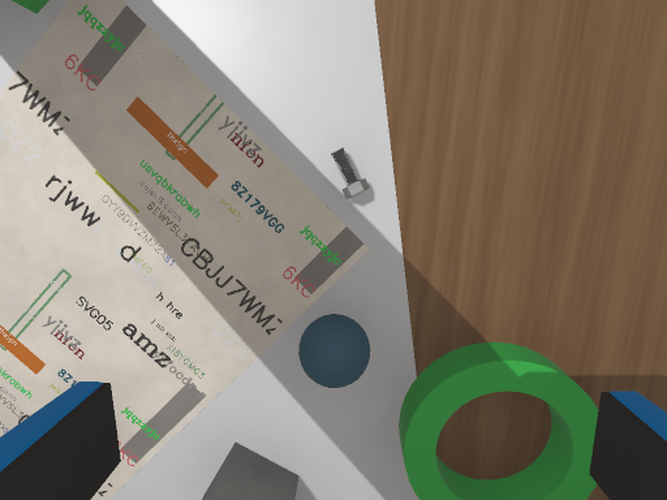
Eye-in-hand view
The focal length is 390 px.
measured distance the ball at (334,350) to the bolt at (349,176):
0.09 m.
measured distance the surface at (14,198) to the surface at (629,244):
0.36 m.
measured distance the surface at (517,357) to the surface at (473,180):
0.10 m.
